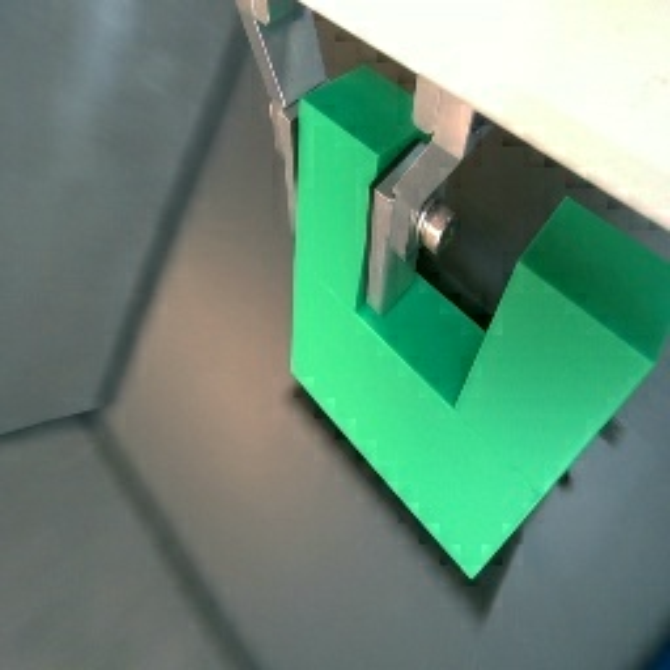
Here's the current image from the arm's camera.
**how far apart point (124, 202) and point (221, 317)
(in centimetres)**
It comes to 9.1 cm.

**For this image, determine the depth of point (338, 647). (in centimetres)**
About 24.4 cm.

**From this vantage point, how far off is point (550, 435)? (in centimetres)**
The camera is 10.6 cm from point (550, 435).

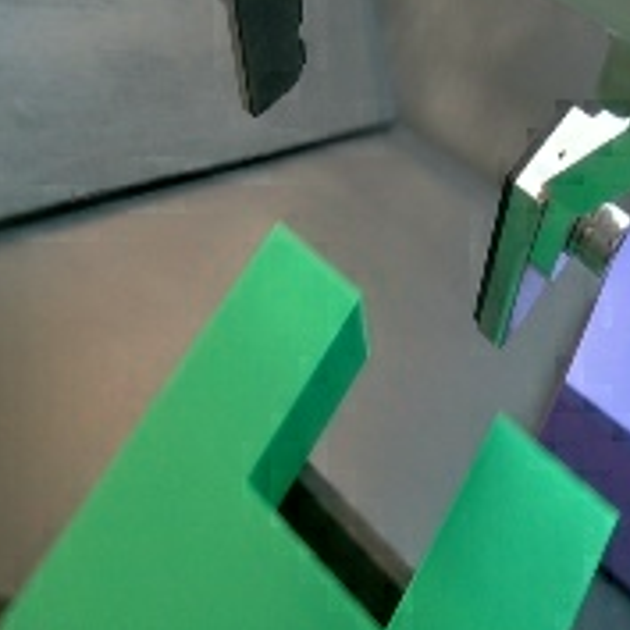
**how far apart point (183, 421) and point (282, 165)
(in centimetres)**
It comes to 30.6 cm.

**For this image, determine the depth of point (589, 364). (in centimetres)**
About 24.6 cm.

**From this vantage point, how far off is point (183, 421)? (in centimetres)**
The camera is 13.8 cm from point (183, 421).

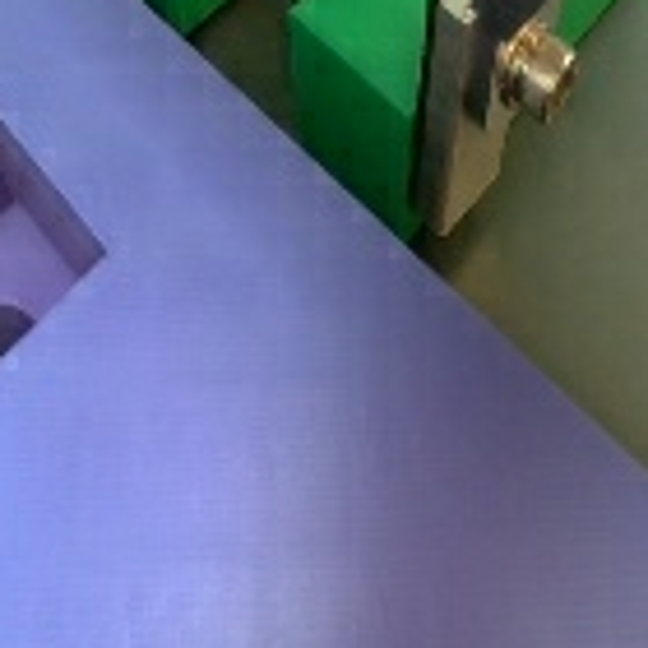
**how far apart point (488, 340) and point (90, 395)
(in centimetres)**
It comes to 4.1 cm.

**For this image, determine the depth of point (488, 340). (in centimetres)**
About 7.5 cm.

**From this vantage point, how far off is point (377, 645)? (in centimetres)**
The camera is 6.4 cm from point (377, 645).

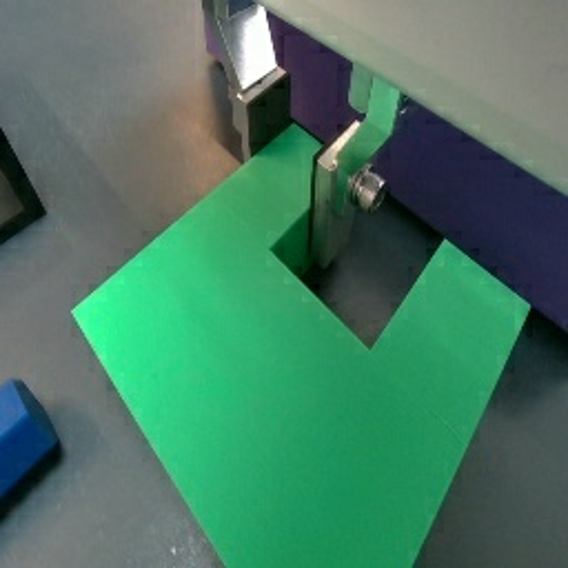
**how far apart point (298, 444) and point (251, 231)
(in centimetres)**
It comes to 5.6 cm.

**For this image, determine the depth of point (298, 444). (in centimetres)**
About 8.7 cm.

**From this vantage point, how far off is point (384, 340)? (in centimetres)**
The camera is 10.1 cm from point (384, 340).

